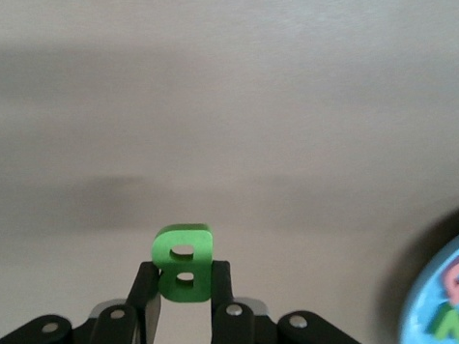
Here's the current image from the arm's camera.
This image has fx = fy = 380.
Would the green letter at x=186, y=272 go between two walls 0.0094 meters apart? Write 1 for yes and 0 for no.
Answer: 0
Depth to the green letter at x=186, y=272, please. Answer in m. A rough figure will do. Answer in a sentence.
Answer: The camera sees the green letter at x=186, y=272 at a depth of 0.15 meters.
